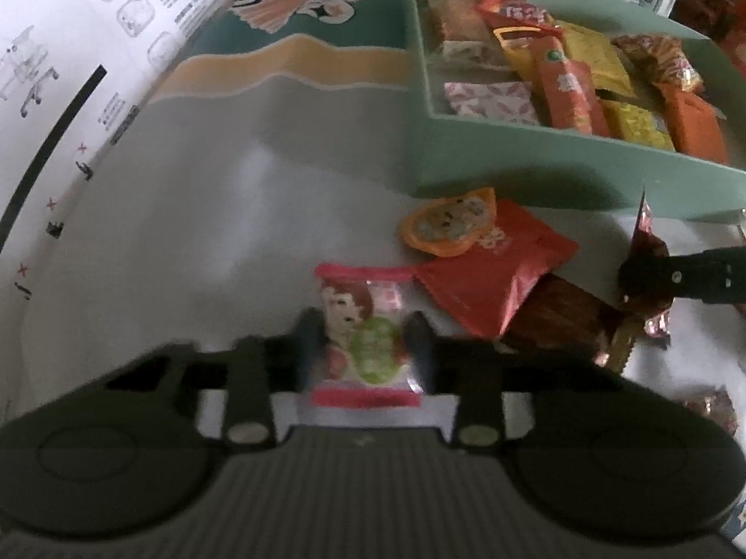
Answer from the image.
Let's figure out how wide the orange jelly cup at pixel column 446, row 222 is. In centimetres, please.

About 4.7 centimetres

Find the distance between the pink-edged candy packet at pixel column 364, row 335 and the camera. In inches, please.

About 5.7 inches

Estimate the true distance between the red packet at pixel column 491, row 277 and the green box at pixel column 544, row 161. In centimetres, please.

About 6.6 centimetres

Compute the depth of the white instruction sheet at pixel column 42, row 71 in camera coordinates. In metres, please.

About 0.183 metres

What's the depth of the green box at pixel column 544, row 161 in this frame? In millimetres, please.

About 180 millimetres

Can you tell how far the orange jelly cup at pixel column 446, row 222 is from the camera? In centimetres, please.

About 18.7 centimetres

